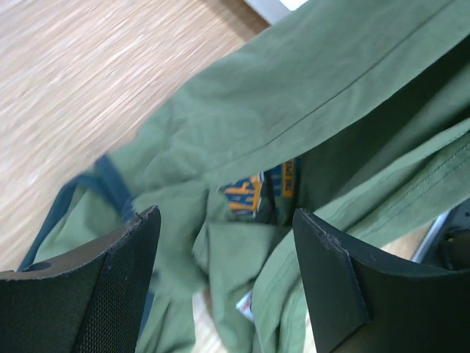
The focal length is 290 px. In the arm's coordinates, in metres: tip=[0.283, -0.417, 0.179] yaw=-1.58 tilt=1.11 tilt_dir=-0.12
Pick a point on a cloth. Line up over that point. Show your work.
Cloth: at (351, 87)
Spot straight below the gripper: (205, 225)
Error right in the picture ≈ 0.065 m
Error up in the picture ≈ 0.069 m
Picture right, in the arm's axes = (cos(yaw), sin(yaw)) = (cos(-1.58), sin(-1.58)) = (-0.009, -1.000)
Picture up, in the arm's axes = (-sin(yaw), cos(yaw)) = (1.000, -0.009)
Move = error right × picture right + error up × picture up = 0.065 × (-0.009, -1.000) + 0.069 × (1.000, -0.009) = (0.068, -0.066) m
Target = tip + move = (0.283, -0.417) + (0.068, -0.066) = (0.351, -0.483) m
Distance to move = √(0.068² + (-0.066)²) = 0.095 m
Lined up before moving (within 0.02 m)? 0.095 ≥ 0.02, so no
